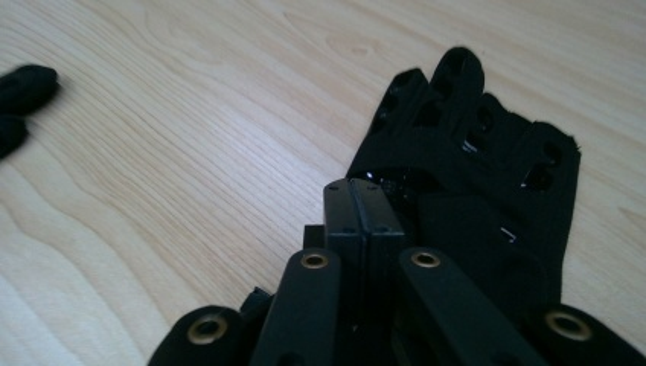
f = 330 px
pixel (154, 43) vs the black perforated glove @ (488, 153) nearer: The black perforated glove @ (488, 153)
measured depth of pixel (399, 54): 21 centimeters
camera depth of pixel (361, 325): 8 centimeters
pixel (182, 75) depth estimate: 19 centimeters
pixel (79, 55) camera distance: 20 centimeters
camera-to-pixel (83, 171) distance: 16 centimeters
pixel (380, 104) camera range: 18 centimeters
